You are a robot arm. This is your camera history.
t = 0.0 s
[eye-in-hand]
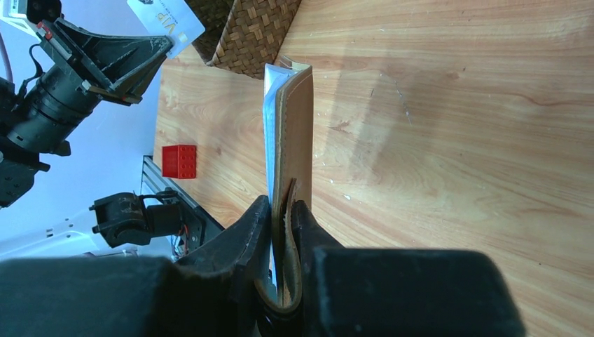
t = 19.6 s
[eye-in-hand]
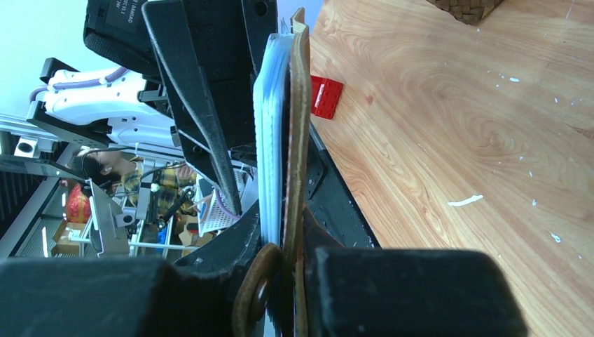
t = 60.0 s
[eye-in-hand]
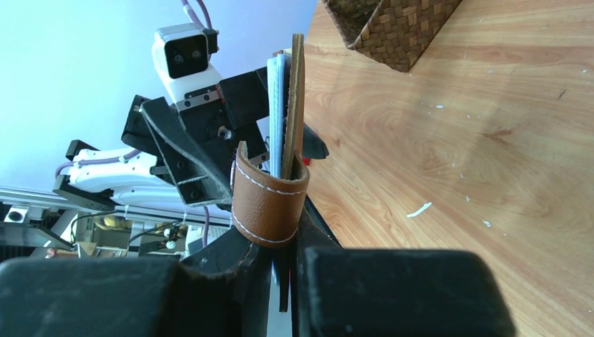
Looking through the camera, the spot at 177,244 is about 1.435 metres away.
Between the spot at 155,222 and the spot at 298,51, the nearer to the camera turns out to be the spot at 298,51.
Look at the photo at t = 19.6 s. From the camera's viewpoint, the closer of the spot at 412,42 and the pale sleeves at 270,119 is the pale sleeves at 270,119.
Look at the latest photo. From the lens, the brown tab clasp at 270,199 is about 0.089 metres away.
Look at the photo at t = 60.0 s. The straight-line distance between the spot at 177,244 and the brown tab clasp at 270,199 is 1.499 metres.
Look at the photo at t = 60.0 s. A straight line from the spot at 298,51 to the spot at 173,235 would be 1.490 metres long.
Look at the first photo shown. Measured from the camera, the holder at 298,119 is 0.133 metres away.
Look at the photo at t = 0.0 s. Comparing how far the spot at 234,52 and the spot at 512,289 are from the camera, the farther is the spot at 234,52.
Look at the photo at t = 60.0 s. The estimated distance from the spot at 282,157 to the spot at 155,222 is 0.891 metres.
